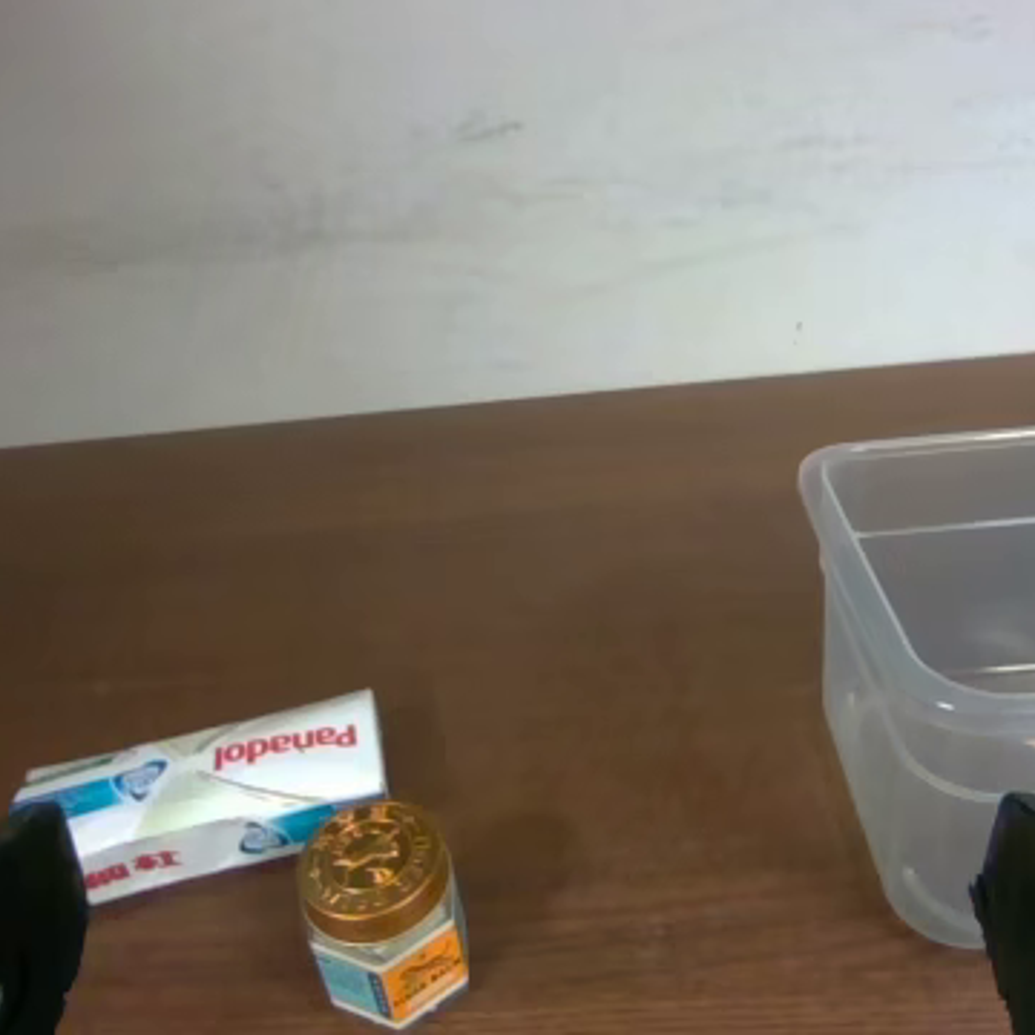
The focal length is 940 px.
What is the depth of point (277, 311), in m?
0.605
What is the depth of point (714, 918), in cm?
27.5
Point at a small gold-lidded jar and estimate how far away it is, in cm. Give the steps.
Location: (375, 872)
Edges: (307, 932), (459, 899)
Size in pixels = sqrt((459 - 307)^2 + (932 - 899)^2) = 156 px
Actual size: about 4.0 cm
Distance = focal length * actual size / size in pixels = 940 * 4.0 / 156 = 24.1 cm
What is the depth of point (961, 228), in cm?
57.5
